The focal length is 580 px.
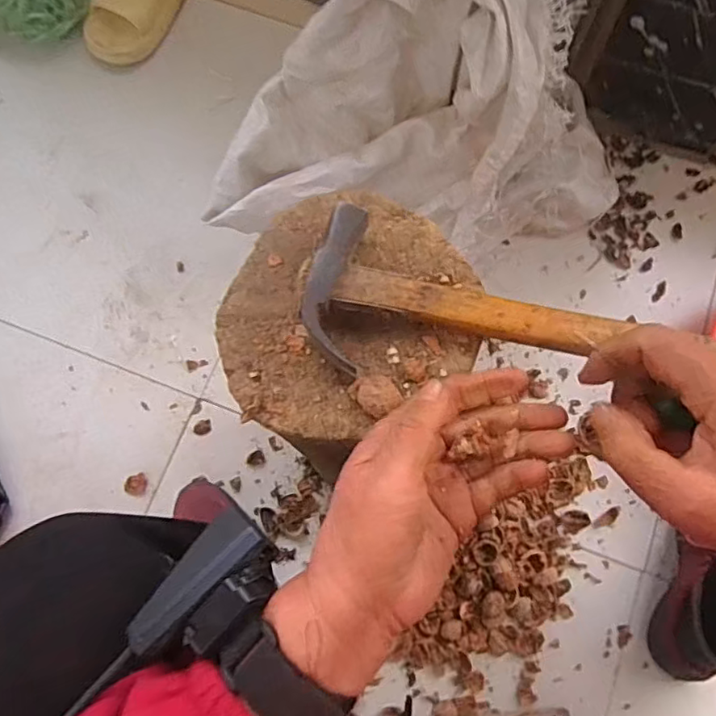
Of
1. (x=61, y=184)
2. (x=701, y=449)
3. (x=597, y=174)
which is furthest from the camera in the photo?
(x=61, y=184)

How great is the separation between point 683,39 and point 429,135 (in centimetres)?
34.5

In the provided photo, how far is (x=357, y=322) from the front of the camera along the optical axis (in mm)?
346

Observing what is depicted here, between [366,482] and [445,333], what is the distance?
0.111 meters

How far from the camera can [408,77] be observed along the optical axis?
63.1 cm

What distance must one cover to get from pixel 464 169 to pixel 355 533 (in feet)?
1.577

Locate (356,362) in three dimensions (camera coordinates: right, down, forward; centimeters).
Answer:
(0.0, 0.2, 34.0)

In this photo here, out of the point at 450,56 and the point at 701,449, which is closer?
the point at 701,449

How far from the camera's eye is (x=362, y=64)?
0.586m

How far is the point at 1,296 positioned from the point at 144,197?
0.793 feet

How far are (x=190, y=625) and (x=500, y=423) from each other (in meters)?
0.176

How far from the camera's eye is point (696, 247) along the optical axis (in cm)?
79.9

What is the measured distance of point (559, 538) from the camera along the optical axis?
719 mm

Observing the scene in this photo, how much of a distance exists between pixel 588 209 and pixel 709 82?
0.678 ft

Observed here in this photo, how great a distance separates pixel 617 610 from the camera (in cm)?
69.9

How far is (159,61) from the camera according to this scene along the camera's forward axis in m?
0.914

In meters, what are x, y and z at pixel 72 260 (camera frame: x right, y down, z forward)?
(-0.404, -0.140, 0.844)

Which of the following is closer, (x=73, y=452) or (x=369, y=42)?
(x=369, y=42)

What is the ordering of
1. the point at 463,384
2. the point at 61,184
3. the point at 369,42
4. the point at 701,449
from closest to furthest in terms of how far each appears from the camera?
the point at 701,449, the point at 463,384, the point at 369,42, the point at 61,184

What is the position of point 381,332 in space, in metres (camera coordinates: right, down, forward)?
(0.014, -0.015, 0.343)

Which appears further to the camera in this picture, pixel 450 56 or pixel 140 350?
pixel 140 350

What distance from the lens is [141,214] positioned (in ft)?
2.820

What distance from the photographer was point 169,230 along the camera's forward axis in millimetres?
856
